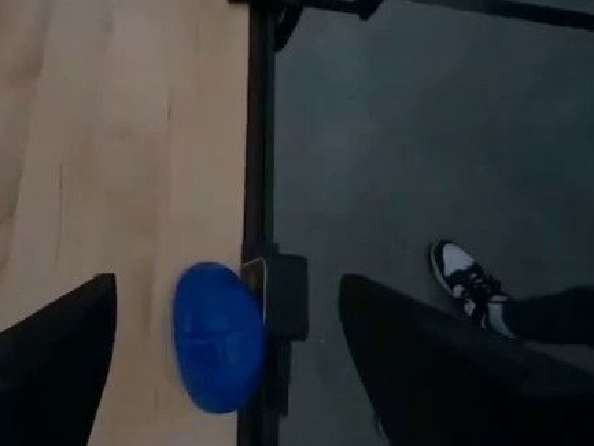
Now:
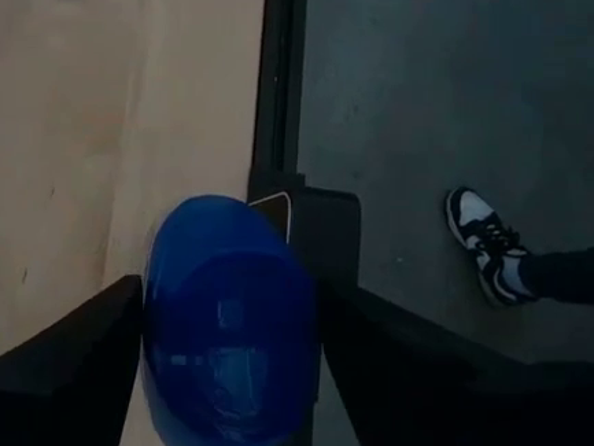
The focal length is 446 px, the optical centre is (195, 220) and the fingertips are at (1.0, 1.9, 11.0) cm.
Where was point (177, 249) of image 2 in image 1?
[187, 297]
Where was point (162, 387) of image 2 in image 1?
[183, 364]
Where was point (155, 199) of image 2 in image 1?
[178, 263]
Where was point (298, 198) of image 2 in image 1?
[269, 260]
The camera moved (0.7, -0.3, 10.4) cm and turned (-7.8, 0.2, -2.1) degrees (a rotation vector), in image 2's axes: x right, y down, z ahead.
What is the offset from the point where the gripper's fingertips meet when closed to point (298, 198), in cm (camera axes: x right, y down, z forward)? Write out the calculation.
Same point in image 1: (269, 260)
Lens distortion: small
With the camera's turn undone = (269, 260) rotated by (7.8, -0.2, 2.1) degrees = (267, 202)
Parallax in x = 267 - 298 = -31 px
Pixels from centre = 267 - 195 = 72 px
Depth = (focal length * move right - pixels from centre * move ahead) / parallax = (446 * 0.7 - 72 * 10.4) / (-31) = (312.2 - 748.8) / (-31) = -436.6 / (-31) = 14.1 cm
Right of the camera = (x - centre x) * depth / focal length = (298 - 195) * 14.1 / 446 = 3.3 cm
Down from the camera = (y - centre y) * depth / focal length = (198 - 220) * 14.1 / 446 = -0.7 cm
From the fingertips = (right, down, depth) - fingertips = (3.3, -0.7, 14.1) - (1.0, 1.9, 11.0) = (2.3, -2.6, 3.1) cm
Would closing now pinch that exact spot? no
